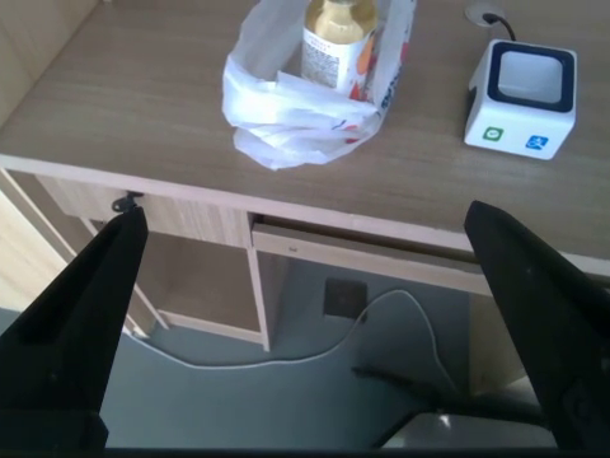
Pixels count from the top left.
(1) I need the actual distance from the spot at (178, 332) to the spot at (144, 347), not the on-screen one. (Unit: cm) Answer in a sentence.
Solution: The spot at (144, 347) lies at a distance from the spot at (178, 332) of about 9.9 centimeters.
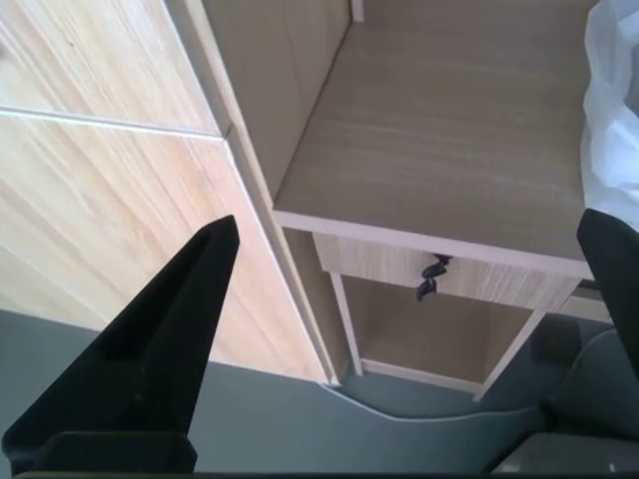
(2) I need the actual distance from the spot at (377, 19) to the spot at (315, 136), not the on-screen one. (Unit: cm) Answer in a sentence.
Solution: The spot at (315, 136) lies at a distance from the spot at (377, 19) of about 23.7 centimeters.
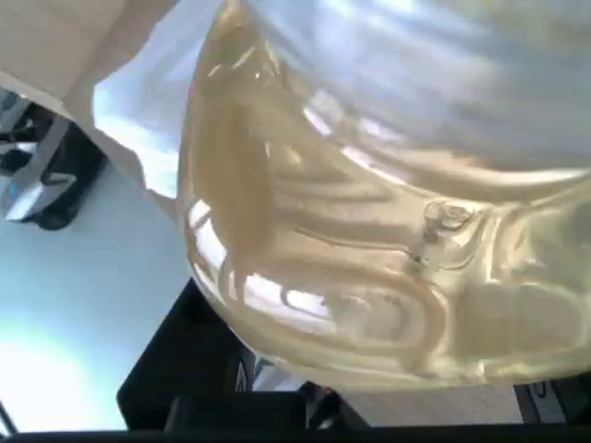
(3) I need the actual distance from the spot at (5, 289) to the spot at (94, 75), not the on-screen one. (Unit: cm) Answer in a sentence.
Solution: The spot at (94, 75) lies at a distance from the spot at (5, 289) of about 185.3 centimeters.
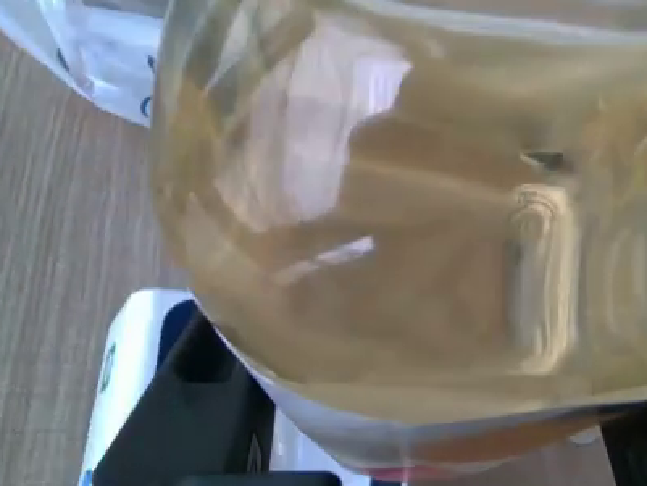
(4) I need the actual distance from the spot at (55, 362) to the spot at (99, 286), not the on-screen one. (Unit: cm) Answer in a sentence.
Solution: The spot at (99, 286) lies at a distance from the spot at (55, 362) of about 3.7 centimeters.
